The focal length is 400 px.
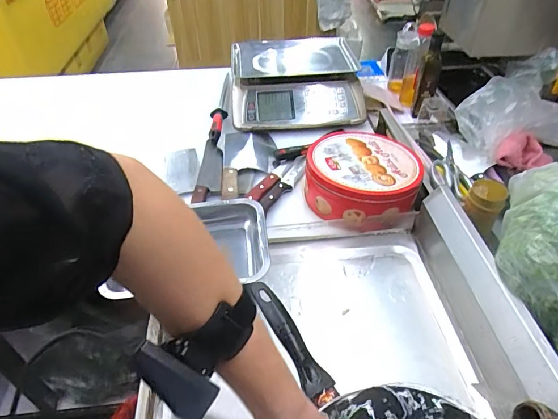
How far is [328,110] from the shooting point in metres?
1.001

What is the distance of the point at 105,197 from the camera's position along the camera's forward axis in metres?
0.248

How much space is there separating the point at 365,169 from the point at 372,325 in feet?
0.967

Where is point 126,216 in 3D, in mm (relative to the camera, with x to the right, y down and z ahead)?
(-101, 5, 266)

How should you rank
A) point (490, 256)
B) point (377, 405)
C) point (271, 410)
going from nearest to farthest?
point (271, 410)
point (377, 405)
point (490, 256)

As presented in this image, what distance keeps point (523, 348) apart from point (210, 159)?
705mm

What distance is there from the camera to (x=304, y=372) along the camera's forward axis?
1.648 feet

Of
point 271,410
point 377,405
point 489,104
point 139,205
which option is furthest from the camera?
point 489,104

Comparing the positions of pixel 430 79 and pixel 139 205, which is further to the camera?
pixel 430 79

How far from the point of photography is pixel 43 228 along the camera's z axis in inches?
8.81

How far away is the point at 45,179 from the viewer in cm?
23.0

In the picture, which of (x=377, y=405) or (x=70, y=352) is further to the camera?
(x=70, y=352)

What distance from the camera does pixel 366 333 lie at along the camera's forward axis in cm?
62.2

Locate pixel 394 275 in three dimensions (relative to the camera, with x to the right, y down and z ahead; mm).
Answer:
(203, 116, 702)

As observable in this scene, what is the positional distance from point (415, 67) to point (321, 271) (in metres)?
0.640

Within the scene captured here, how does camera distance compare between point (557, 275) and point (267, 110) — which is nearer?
point (557, 275)

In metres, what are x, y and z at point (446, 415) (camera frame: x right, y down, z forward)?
(0.197, 0.241, 0.470)

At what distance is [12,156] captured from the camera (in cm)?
22.7

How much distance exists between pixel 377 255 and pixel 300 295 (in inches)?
6.55

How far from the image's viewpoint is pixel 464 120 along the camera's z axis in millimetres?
885

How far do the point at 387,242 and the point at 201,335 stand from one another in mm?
519

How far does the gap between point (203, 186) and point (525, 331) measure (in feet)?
2.003

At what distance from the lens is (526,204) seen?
53.8 centimetres
